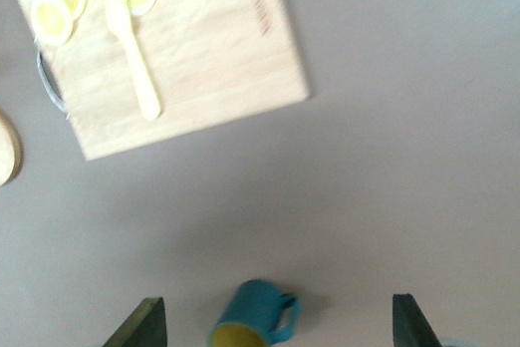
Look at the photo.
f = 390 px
Which way is the small handle at (281,335), left or right of the gripper jaws? Going by the photo, left.
If we only count the gripper's forward direction, how far is the dark teal cup at (246,332) from the fingertips (m)? 0.32 meters from the fingertips.
Is the dark teal cup at (246,332) leftward or rightward of the gripper? Left, that's it.
